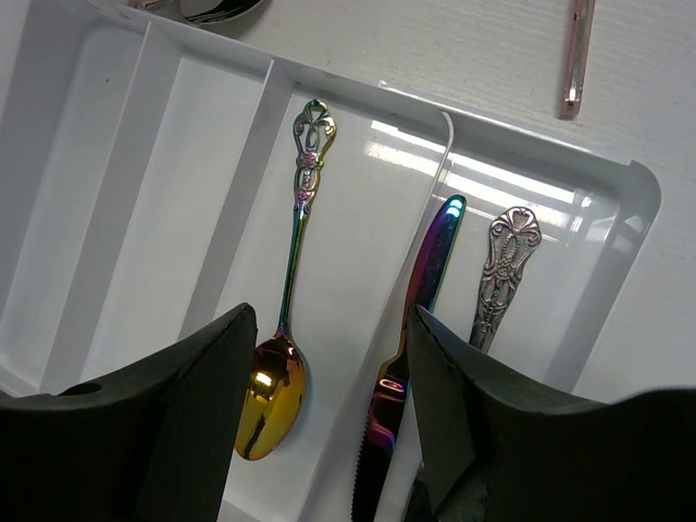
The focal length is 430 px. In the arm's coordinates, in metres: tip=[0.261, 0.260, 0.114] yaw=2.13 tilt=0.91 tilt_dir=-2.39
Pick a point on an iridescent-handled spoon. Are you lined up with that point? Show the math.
Iridescent-handled spoon: at (276, 383)
Spot straight below the gripper: (379, 296)
Gap right in the image: about -0.051 m
Gap up in the image: about -0.046 m
Image right, in the arm's axes = (cos(yaw), sin(yaw)) = (cos(2.13), sin(2.13)) = (-0.531, 0.848)
Image up, in the arm's axes = (-sin(yaw), cos(yaw)) = (-0.848, -0.531)
Move = gap right * image right + gap up * image up = -0.051 * (-0.531, 0.848) + (-0.046) * (-0.848, -0.531) = (0.066, -0.019) m
New position = tip + move = (0.261, 0.260) + (0.066, -0.019) = (0.327, 0.241) m
Length of the move = sqrt(0.066^2 + (-0.019)^2) = 0.069 m
Lined up (within 0.02 m)? 0.069 >= 0.02, so no
